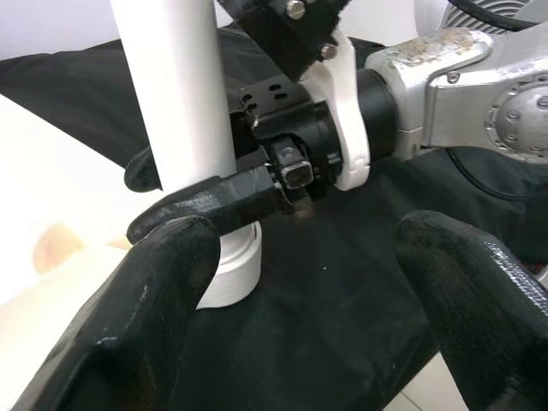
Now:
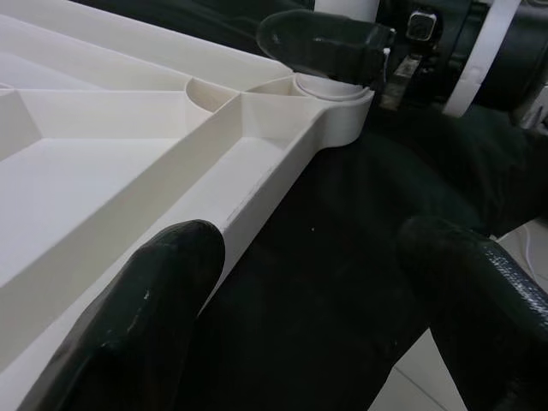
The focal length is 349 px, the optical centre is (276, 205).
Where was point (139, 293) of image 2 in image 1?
on the gripper
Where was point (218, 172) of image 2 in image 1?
hidden
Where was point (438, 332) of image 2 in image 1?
on the gripper
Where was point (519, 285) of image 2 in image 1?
on the gripper
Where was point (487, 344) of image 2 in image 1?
on the gripper
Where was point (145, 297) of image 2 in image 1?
on the gripper
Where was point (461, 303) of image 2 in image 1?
on the gripper
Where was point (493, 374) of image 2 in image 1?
on the gripper
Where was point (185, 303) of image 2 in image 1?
on the gripper
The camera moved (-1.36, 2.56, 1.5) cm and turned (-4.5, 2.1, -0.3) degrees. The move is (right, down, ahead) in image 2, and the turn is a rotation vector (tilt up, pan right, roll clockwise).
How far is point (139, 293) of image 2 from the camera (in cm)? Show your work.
Same point in image 1: it moves with the camera, so can't triangulate
Estimated depth ≈ 6.1 cm
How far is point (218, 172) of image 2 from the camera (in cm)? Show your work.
Same point in image 1: hidden, so can't triangulate
Estimated depth ≈ 17.6 cm
